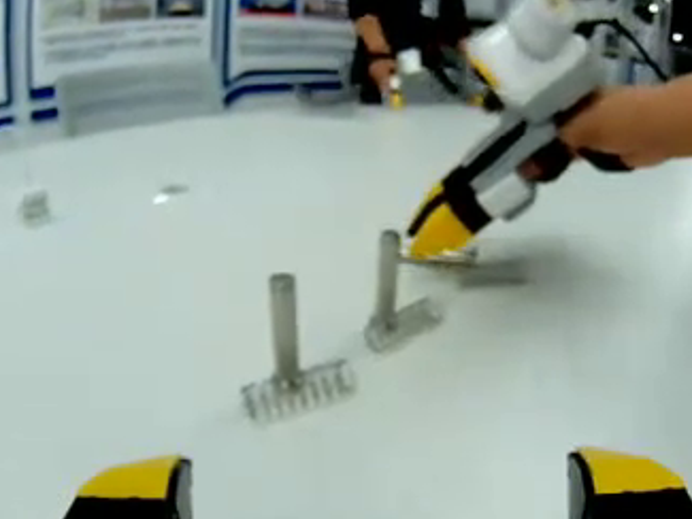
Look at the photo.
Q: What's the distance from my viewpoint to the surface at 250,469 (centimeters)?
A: 16.7 cm.
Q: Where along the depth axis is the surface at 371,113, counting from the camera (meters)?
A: 1.143 m.
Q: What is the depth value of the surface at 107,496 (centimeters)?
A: 8.1 cm.
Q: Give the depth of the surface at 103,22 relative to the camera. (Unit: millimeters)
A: 1647 mm.
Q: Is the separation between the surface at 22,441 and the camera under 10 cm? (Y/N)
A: N.
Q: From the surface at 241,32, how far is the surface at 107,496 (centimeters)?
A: 245.0 cm.
